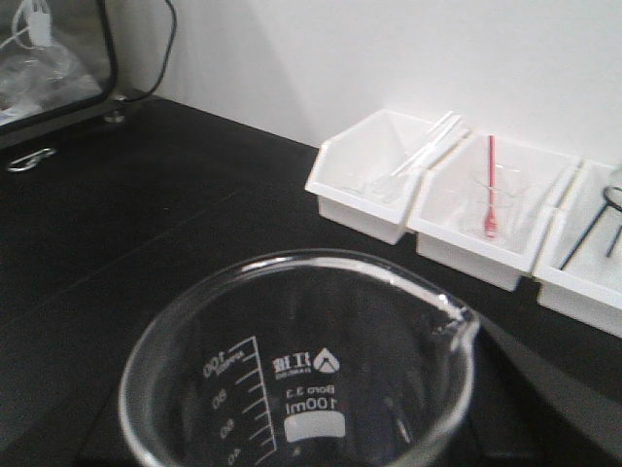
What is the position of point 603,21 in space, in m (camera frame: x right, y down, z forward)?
(0.367, -0.245, 0.602)

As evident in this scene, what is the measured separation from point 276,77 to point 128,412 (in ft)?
2.984

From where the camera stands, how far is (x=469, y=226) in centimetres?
70.8

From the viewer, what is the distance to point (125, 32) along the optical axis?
43.53 inches

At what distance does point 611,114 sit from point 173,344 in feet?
2.317

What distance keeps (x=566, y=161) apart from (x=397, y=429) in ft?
2.237

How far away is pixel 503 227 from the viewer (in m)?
0.694

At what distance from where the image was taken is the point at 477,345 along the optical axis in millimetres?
97

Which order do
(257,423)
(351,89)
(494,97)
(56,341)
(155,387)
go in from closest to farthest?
(155,387), (257,423), (56,341), (494,97), (351,89)

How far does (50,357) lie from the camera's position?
504 millimetres

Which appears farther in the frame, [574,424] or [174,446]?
[174,446]

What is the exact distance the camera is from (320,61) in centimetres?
86.5

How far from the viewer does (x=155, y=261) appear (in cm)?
64.2

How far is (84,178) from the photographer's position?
0.818 meters

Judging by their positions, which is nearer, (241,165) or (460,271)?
(460,271)

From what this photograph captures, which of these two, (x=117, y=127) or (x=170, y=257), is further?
(x=117, y=127)

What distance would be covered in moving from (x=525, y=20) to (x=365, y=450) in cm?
67.6

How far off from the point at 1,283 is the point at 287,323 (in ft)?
1.996

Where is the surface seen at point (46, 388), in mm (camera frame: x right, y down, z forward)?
(-258, 167, 472)

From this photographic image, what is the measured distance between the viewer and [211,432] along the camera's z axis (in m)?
0.110

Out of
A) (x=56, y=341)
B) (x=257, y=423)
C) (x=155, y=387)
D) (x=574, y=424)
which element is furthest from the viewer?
(x=56, y=341)

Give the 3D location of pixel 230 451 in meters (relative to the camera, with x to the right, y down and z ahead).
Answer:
(-0.019, 0.057, 0.116)

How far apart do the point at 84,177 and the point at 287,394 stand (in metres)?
0.800
